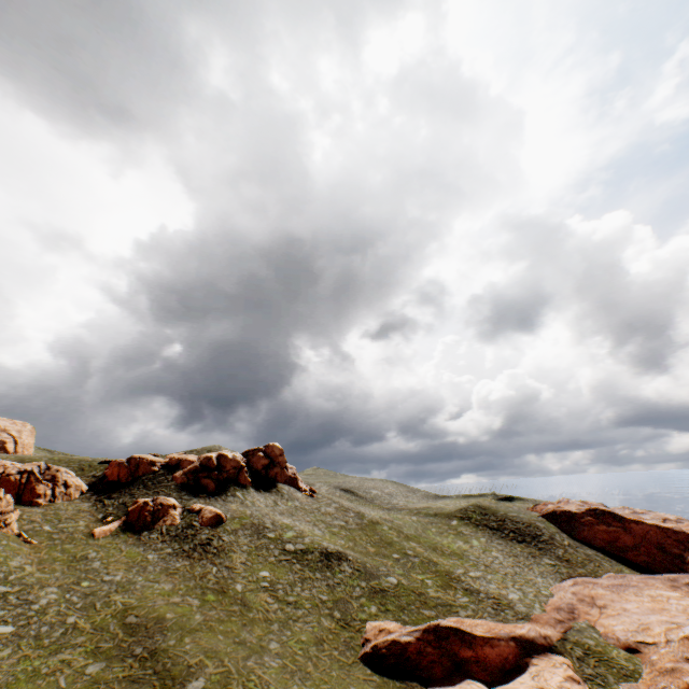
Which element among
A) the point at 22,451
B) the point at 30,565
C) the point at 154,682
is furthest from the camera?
the point at 22,451

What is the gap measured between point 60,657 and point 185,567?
507 inches

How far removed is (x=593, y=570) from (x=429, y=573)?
26.7 meters

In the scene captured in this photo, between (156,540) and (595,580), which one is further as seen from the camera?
(595,580)

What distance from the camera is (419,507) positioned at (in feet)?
241

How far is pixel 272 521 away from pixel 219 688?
82.0 feet

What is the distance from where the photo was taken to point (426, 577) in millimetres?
41531

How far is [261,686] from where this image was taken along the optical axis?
2347 cm

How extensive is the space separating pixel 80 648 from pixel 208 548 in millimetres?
15323

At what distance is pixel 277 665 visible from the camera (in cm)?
2569

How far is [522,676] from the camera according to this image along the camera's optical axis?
2750 centimetres

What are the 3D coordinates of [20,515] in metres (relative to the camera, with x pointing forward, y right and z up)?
(39.66, -37.24, -19.64)

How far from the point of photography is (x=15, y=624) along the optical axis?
25.5 m

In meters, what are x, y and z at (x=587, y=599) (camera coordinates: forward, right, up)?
(40.22, 28.34, -29.72)

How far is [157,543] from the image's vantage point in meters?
39.7

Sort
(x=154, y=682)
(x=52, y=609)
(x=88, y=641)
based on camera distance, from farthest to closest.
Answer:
1. (x=52, y=609)
2. (x=88, y=641)
3. (x=154, y=682)

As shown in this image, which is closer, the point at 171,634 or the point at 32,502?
the point at 171,634

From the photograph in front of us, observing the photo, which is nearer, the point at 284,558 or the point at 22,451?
the point at 284,558

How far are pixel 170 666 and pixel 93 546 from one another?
2025 centimetres

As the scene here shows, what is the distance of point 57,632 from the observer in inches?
1012

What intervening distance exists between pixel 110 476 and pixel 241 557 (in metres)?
29.6

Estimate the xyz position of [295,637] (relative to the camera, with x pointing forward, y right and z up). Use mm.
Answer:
(29328, -4170, -24975)

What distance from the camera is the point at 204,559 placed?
37906mm
